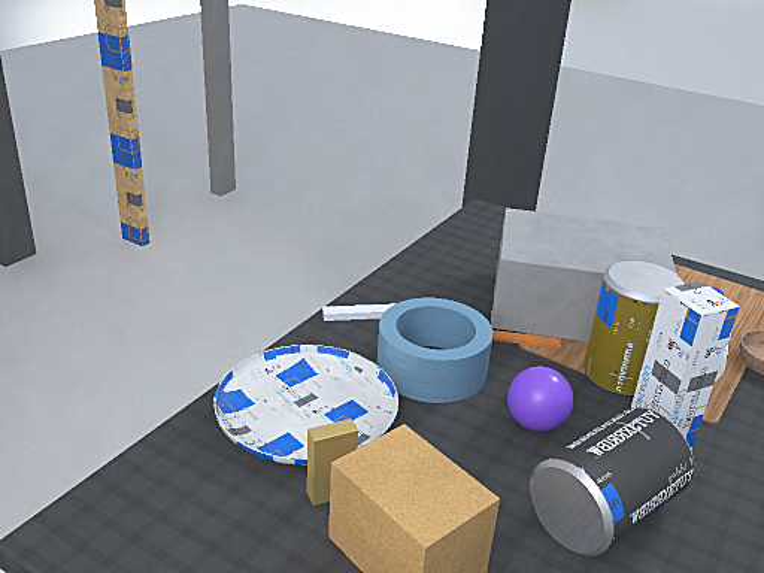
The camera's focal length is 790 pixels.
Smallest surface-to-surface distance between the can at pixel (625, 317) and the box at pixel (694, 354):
5 cm
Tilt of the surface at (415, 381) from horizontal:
90 deg
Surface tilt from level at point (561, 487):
90 deg
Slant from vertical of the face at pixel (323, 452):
0 deg
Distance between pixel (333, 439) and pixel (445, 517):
11 cm
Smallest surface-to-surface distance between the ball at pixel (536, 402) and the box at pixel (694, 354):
5 cm
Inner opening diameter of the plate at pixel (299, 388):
16 cm
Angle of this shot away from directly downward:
60 deg
